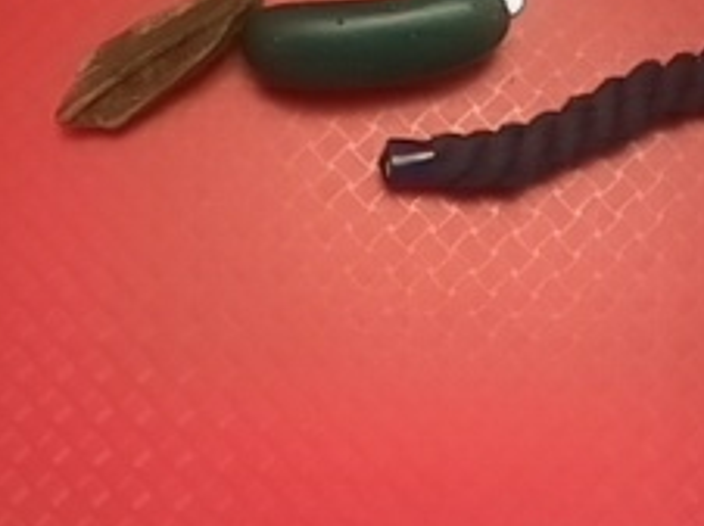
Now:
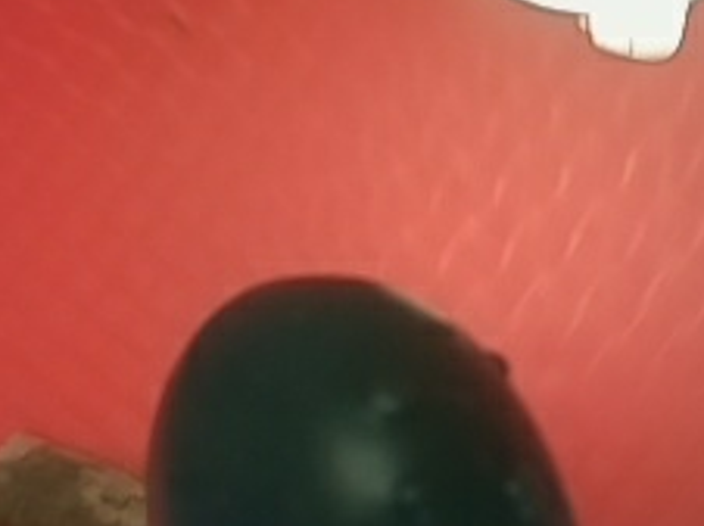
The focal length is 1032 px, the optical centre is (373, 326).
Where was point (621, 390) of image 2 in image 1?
[438, 111]
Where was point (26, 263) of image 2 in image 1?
out of view
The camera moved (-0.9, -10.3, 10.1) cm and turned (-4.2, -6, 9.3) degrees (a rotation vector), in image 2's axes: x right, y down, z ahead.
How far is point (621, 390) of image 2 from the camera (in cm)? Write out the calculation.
Match in image 1: (438, 111)
Lens distortion: small
Without the rotation = (438, 111) rotated by (4.2, 6, -9.3) degrees = (506, 11)
Disparity in y = 11 - 390 = -379 px
Pixels from centre = 11 - 326 = -315 px
Depth = (focal length × move down - pixels from centre × move ahead) / disparity = (1032 × (-10.3) - (-315) × 10.1) / (-379) = (-10629.6 - (-3181.5)) / (-379) = -7448.1 / (-379) = 19.7 cm
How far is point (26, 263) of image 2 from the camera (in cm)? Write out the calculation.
Match in image 1: out of view, so can't triangulate
Depth ≈ 21.2 cm
